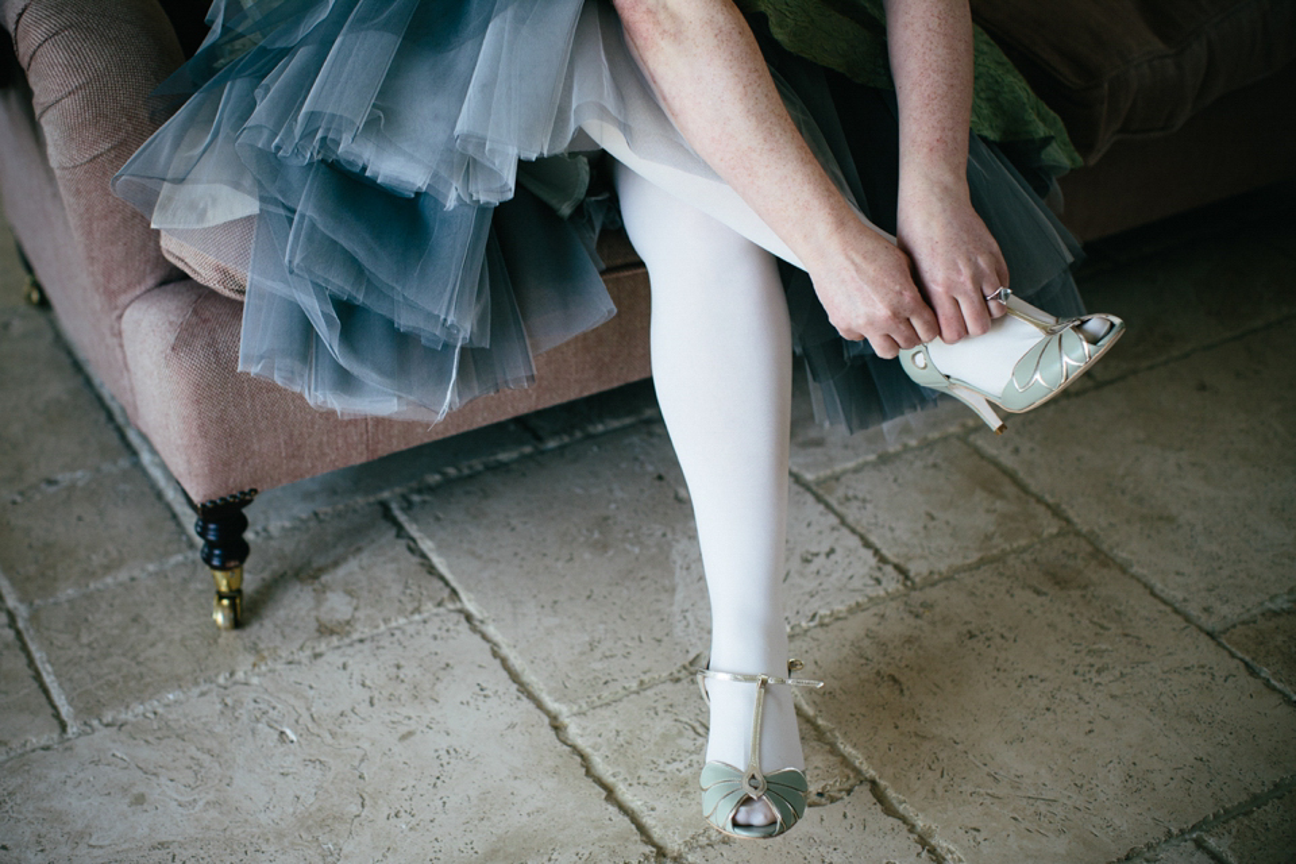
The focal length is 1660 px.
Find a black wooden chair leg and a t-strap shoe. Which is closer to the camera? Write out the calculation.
Black wooden chair leg: pixel (226, 552), depth ≈ 171.6 cm
T-strap shoe: pixel (1014, 358), depth ≈ 146.8 cm
Comparison: 146.8 < 171.6
Answer: t-strap shoe
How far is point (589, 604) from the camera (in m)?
1.793
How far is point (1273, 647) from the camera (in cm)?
171.5
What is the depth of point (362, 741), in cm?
162.8
